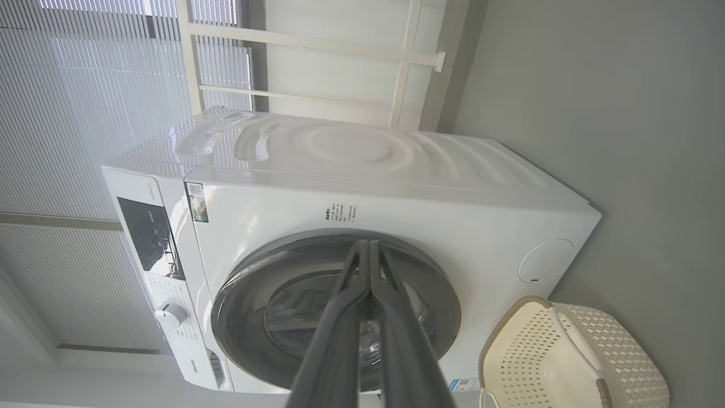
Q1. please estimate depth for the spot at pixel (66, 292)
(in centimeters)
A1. 192.7 cm

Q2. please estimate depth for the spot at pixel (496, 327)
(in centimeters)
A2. 56.8 cm

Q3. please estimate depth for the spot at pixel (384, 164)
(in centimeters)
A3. 55.5 cm

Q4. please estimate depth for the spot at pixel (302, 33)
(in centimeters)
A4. 114.4 cm

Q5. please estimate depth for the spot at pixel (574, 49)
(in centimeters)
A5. 58.3 cm

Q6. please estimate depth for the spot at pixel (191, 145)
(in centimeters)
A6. 49.6 cm

